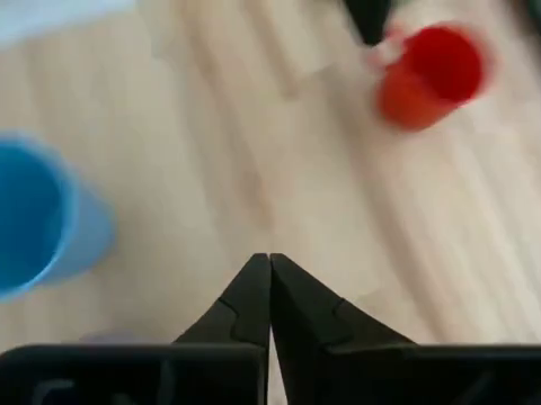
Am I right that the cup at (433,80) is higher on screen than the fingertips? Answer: yes
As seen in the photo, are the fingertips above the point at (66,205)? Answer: no
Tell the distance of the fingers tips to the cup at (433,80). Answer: approx. 16.1 inches
